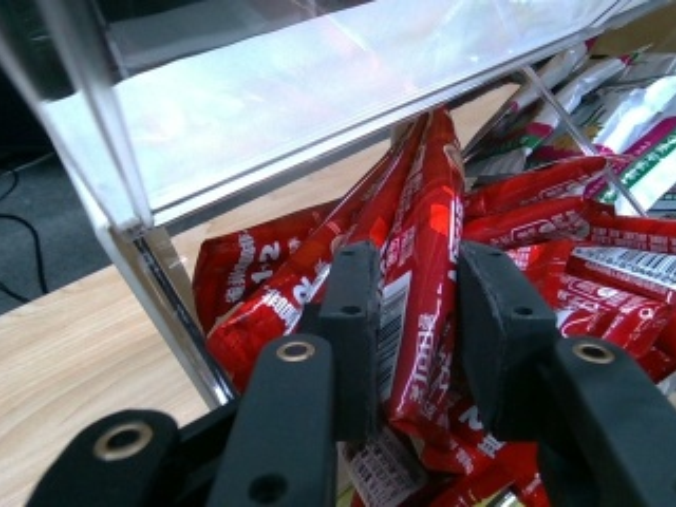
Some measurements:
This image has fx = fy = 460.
How far from the camera would you say the red sachet located at 427,263 is?
92 millimeters.
Work out which of the spot at pixel 26,429 and the spot at pixel 647,273 is closer to the camera.
The spot at pixel 647,273.
What's the distance to the spot at pixel 246,237 from the camera position?
111 millimeters.
Find the distance between the spot at pixel 83,260 and the camera.
1306 millimeters.
distance from camera to the spot at pixel 15,315?
395 millimeters.
What's the straight distance from the spot at pixel 647,273 over to the spot at pixel 284,349?
95 millimeters.
